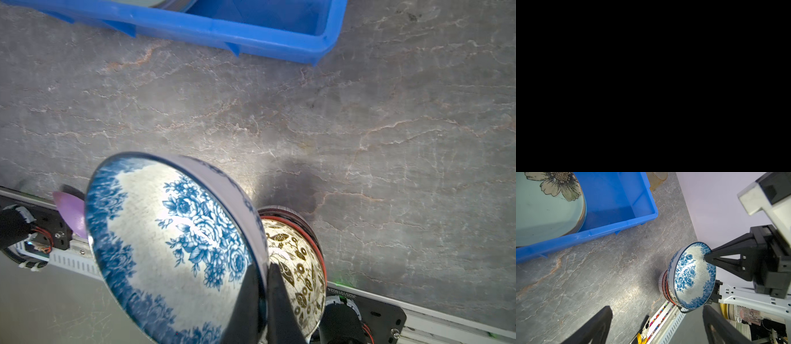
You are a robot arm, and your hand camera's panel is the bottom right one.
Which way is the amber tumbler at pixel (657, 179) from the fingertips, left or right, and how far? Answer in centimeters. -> 1.1 cm to the right, approximately.
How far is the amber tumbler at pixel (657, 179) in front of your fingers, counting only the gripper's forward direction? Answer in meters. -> Around 0.312 m to go.
